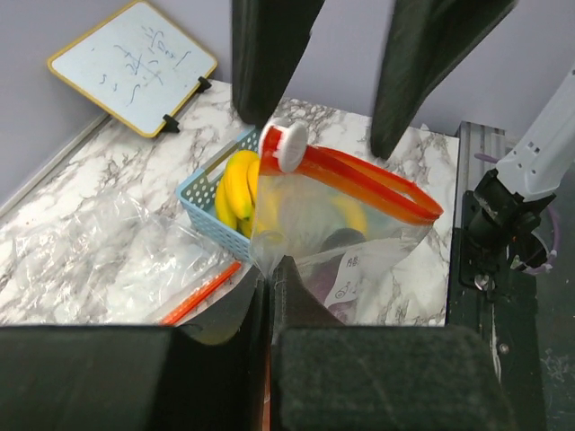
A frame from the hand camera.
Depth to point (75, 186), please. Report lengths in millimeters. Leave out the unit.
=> 622
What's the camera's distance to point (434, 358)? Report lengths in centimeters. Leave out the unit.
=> 3.1
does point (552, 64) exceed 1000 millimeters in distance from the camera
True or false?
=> false
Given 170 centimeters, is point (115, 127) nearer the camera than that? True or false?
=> true
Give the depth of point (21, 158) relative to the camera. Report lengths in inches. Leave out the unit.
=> 24.0
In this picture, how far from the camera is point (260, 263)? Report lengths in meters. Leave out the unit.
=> 0.129
